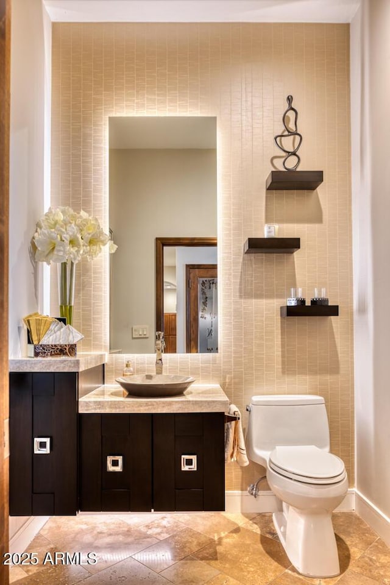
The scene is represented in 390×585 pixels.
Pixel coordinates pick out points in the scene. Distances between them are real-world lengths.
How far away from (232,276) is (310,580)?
59.8 inches

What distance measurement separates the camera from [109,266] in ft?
8.70

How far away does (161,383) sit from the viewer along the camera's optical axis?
2.10 m

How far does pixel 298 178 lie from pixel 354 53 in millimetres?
842

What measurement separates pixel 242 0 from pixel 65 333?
205cm

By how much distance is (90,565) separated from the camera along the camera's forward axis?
206 cm

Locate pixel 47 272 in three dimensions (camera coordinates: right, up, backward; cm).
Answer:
(-85, 12, -262)

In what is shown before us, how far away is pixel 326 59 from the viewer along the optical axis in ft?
8.89

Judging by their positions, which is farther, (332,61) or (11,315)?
(332,61)

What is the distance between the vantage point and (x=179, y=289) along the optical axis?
8.70 ft

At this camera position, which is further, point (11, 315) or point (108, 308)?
point (108, 308)

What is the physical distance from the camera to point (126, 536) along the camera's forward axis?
2314 millimetres

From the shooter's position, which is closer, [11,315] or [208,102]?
[11,315]

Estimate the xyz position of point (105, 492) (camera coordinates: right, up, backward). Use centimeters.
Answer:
(-39, -86, -197)

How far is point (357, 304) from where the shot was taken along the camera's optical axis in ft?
8.57

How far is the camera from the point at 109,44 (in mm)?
2697

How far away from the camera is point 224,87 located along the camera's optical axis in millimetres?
2689

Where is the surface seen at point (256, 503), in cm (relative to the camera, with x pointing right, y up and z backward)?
(35, -120, -259)

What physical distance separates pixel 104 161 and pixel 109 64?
1.90 ft

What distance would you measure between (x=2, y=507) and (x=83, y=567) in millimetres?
1376

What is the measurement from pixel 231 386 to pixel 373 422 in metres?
0.78
